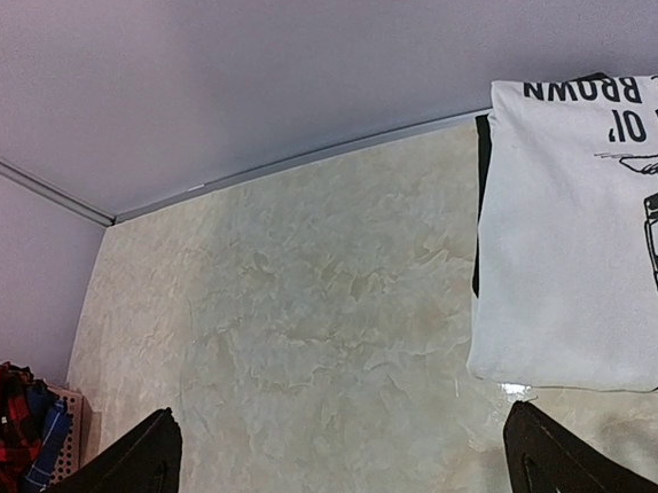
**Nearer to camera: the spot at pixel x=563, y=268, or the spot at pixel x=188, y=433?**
spot at pixel x=563, y=268

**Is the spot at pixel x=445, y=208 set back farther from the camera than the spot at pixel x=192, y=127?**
nope

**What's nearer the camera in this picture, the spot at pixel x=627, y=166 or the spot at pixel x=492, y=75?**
spot at pixel x=627, y=166

